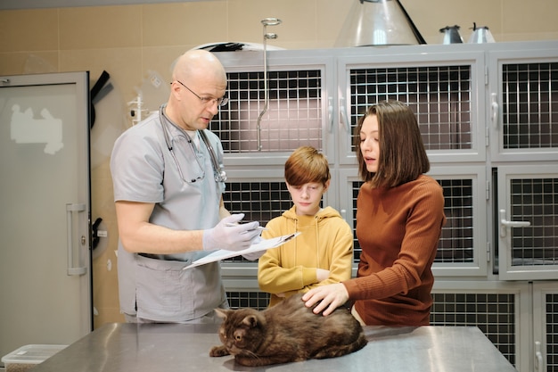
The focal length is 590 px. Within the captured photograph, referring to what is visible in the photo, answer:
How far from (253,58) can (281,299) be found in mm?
1191

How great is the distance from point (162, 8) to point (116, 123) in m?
0.72

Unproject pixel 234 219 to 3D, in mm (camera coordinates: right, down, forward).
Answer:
(-130, 99, 1733)

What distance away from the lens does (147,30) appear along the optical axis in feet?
11.3

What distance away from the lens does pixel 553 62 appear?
8.98ft

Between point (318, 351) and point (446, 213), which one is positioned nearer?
point (318, 351)

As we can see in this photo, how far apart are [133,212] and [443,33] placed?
1984mm

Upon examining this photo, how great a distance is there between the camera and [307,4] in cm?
331

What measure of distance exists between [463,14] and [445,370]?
2394 mm

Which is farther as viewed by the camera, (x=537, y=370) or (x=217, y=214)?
(x=537, y=370)

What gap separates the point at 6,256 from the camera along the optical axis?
11.9ft

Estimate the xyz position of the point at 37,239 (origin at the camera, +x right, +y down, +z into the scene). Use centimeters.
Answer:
(-148, 33, 362)

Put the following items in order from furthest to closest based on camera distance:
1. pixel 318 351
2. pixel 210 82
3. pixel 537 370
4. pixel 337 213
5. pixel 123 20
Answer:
pixel 123 20 → pixel 537 370 → pixel 337 213 → pixel 210 82 → pixel 318 351

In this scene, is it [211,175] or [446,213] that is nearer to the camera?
[211,175]

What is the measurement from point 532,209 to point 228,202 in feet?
4.83

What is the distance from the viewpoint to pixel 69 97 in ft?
11.6

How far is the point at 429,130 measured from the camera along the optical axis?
9.38ft

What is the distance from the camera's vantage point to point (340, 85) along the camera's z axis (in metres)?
2.78

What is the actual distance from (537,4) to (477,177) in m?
1.13

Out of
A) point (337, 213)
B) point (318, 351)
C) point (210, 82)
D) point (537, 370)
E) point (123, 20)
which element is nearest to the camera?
point (318, 351)

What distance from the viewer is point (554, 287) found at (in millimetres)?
2787

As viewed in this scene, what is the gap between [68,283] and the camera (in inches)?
140

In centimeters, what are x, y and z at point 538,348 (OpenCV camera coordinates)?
(121, 76, 276)
